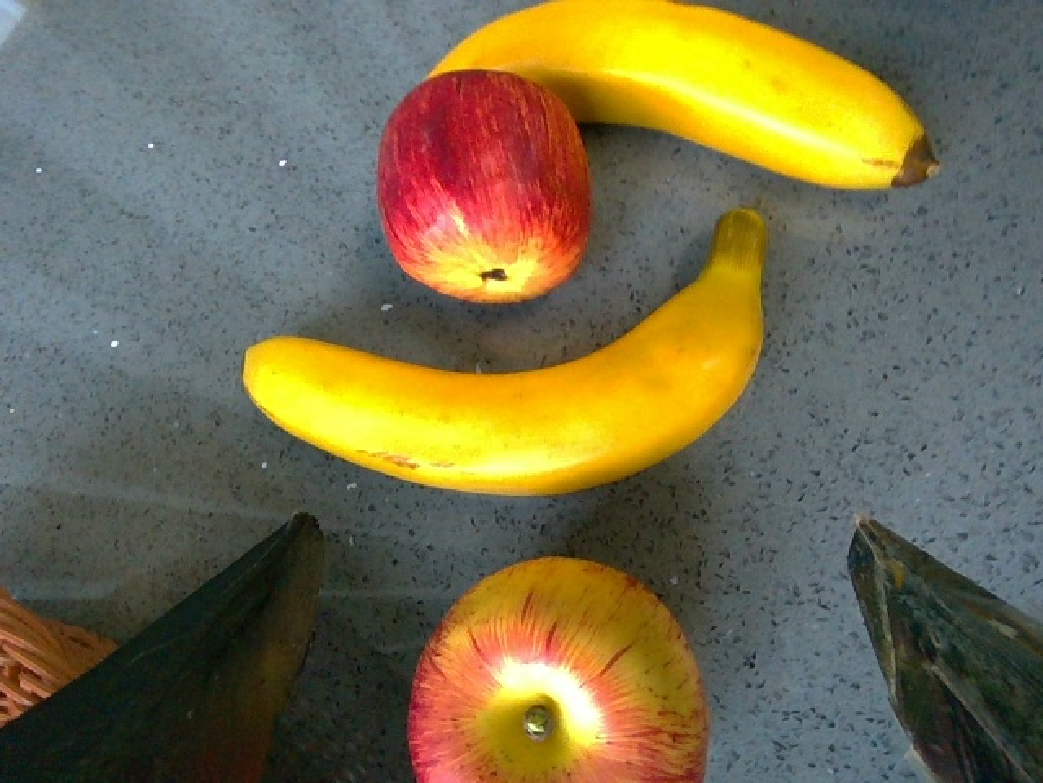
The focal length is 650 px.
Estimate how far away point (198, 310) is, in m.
0.293
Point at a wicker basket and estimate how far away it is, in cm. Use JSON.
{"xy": [44, 653], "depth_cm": 17.3}
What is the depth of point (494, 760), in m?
0.141
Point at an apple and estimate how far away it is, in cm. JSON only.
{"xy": [556, 676], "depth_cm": 14.2}
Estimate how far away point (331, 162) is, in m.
0.294
